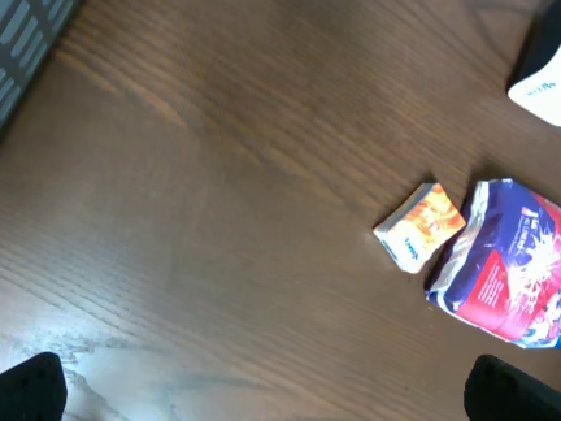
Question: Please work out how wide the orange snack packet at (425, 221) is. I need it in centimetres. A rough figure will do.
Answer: About 5 centimetres

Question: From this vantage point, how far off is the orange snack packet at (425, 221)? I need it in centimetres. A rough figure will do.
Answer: About 38 centimetres

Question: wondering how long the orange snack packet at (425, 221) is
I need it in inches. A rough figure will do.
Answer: About 3 inches

